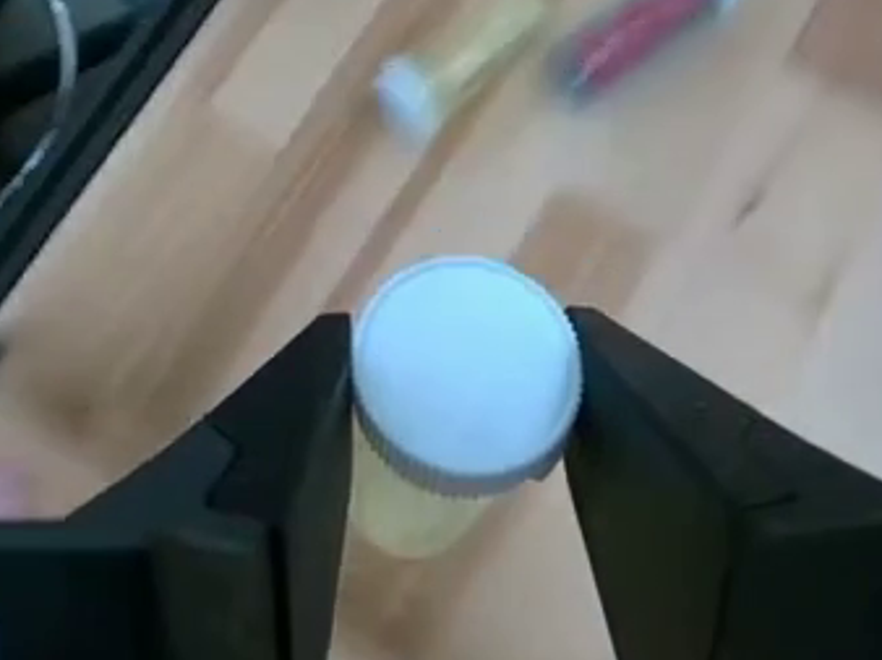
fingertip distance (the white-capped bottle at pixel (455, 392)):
1.7 cm.
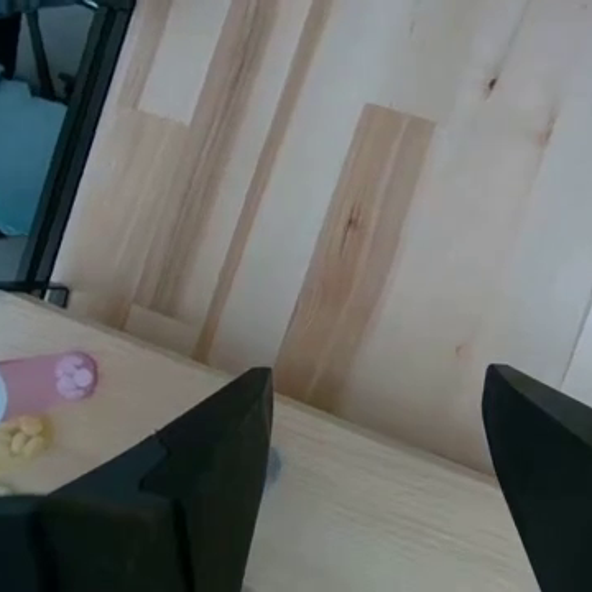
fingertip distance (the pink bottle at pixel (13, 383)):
16.3 cm.
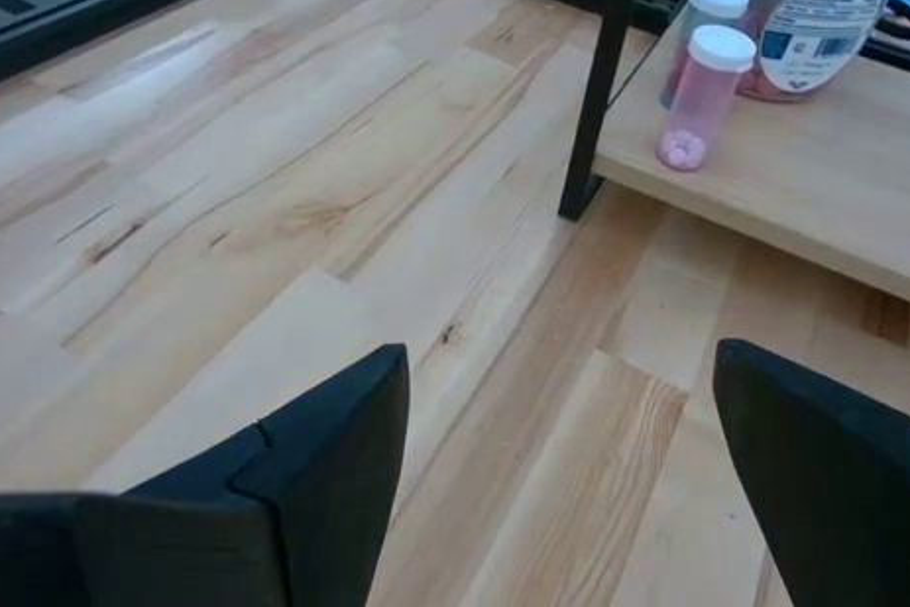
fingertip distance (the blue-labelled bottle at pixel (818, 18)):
28.6 cm.
